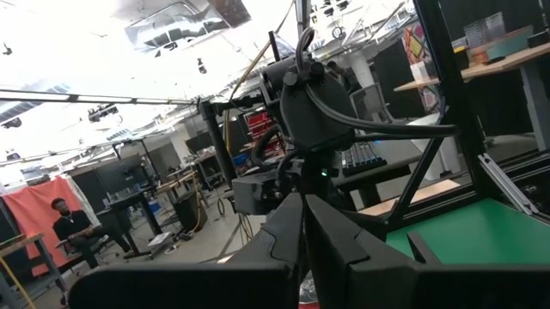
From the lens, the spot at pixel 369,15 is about 4.57 m away.
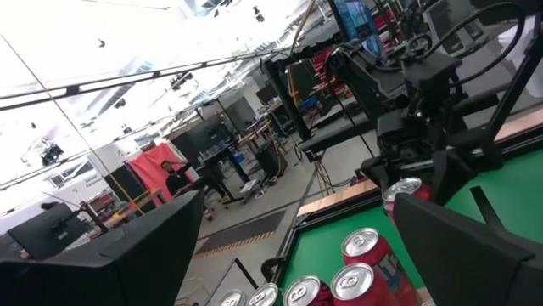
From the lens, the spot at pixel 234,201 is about 4.70 m away.
